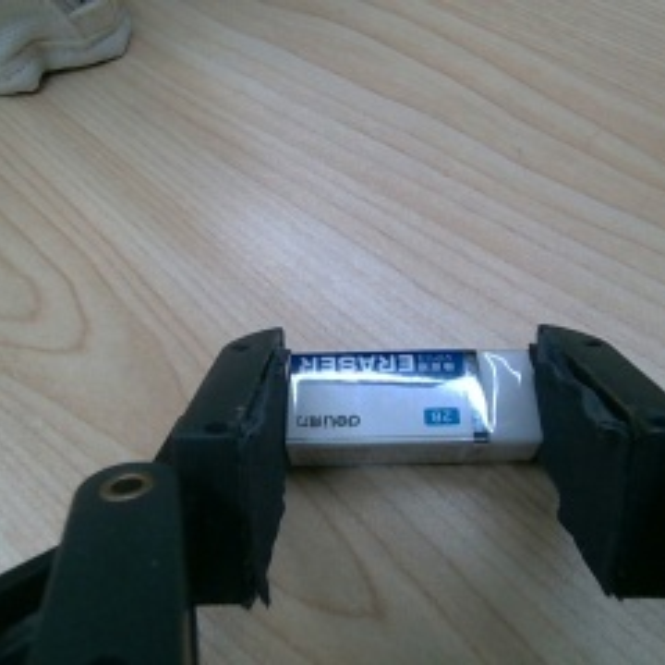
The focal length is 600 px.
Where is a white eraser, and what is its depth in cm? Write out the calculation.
Position in the image: (414, 405)
Endpoints: (412, 353), (414, 461)
Size in pixels = sqrt((414 - 412)**2 + (461 - 353)**2) = 108 px
Physical size ~ 1.6 cm
Distance from the camera = focal length * physical size / size in pixels = 600 * 1.6 / 108 = 8.9 cm
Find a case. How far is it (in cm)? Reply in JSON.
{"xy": [18, 42], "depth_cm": 14.9}
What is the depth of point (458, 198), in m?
0.142
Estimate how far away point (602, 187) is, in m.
0.143
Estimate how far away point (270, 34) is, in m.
0.174
